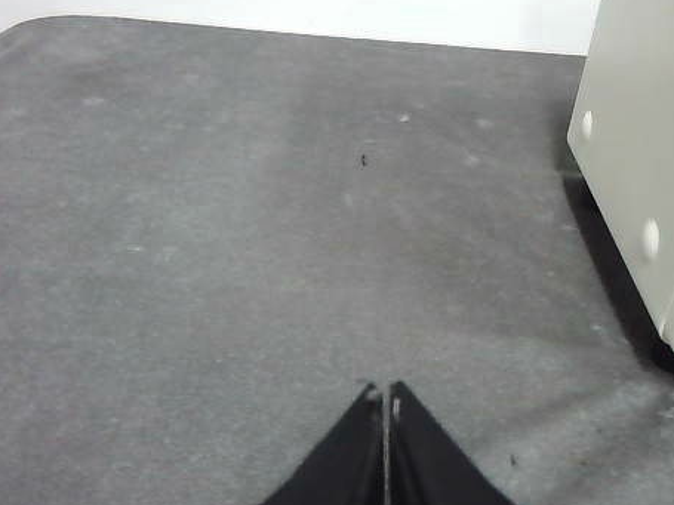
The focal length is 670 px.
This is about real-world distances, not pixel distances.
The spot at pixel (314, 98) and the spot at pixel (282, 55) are 107 mm apart.
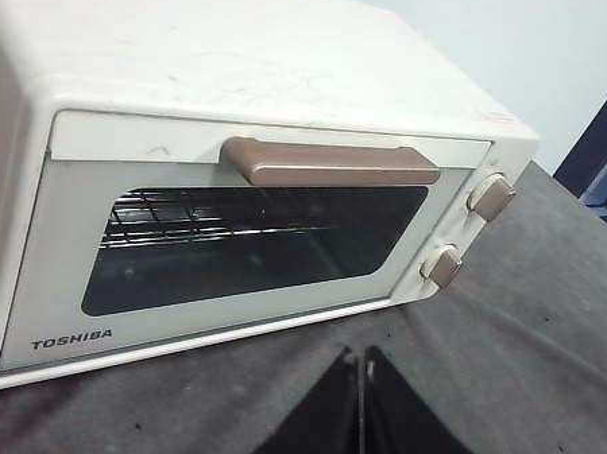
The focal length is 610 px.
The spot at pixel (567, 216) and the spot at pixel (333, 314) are 594 mm apart.
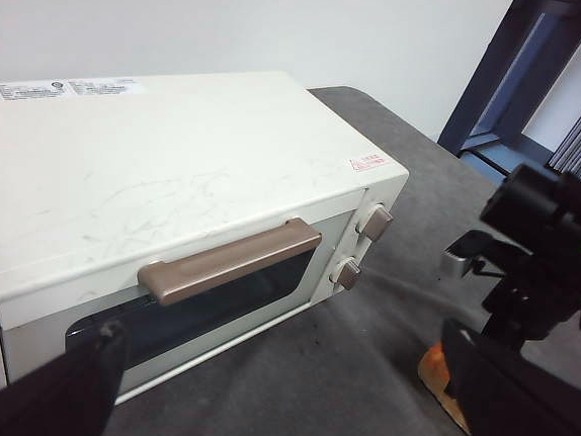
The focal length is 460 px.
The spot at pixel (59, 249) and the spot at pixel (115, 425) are 205 mm apart.
